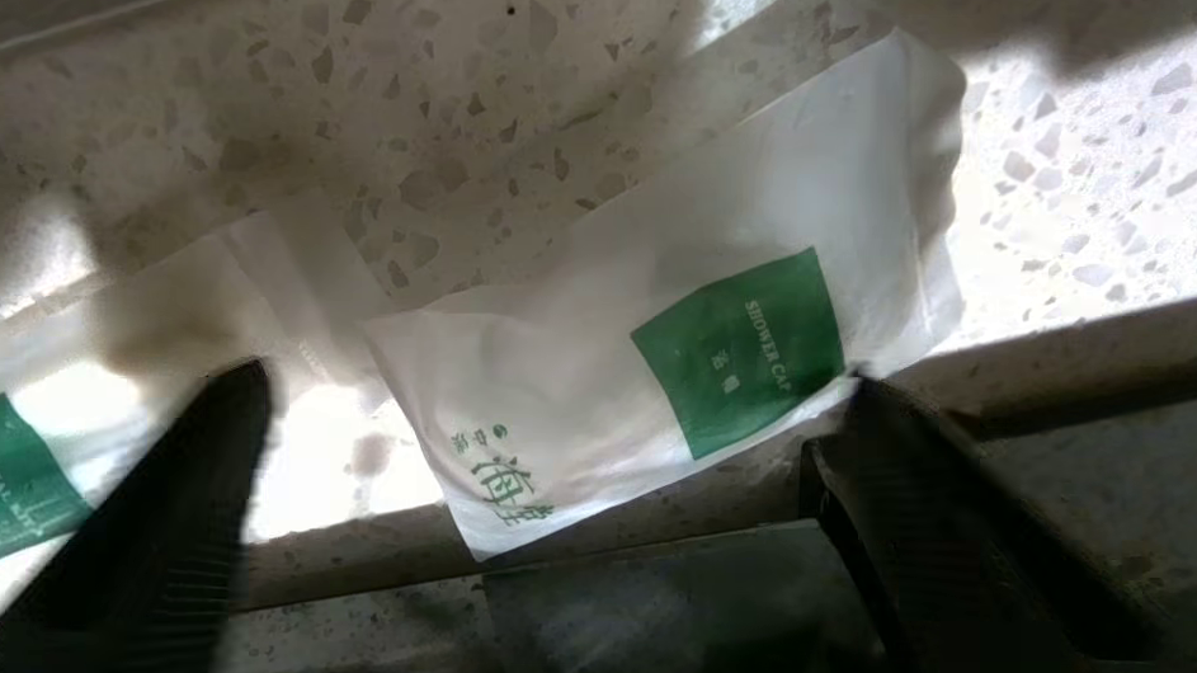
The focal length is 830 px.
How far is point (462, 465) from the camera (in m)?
0.127
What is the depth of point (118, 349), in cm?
12.4
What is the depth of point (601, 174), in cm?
11.9
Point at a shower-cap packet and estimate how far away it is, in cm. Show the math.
Location: (696, 340)
Endpoints: (427, 459), (951, 169)
Span in the image = sqrt((951 - 427)^2 + (459 - 169)^2) = 599 px
True span ≈ 8.9 cm
Distance from the camera = focal length * true span / span in the image = 830 * 8.9 / 599 = 12.3 cm
